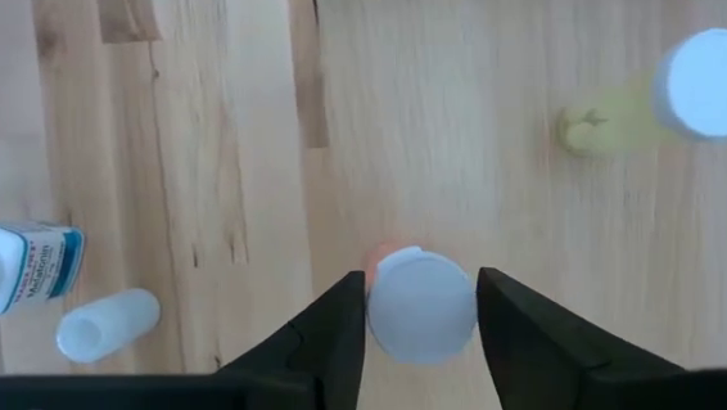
What's farther from the viewpoint: the orange bottle at (418,303) or pixel (316,97)?
pixel (316,97)
For my depth test, please say which of pixel (364,405) and pixel (62,243) is the farther object.
pixel (62,243)
which is nearer, pixel (0,351) or pixel (369,23)
pixel (369,23)
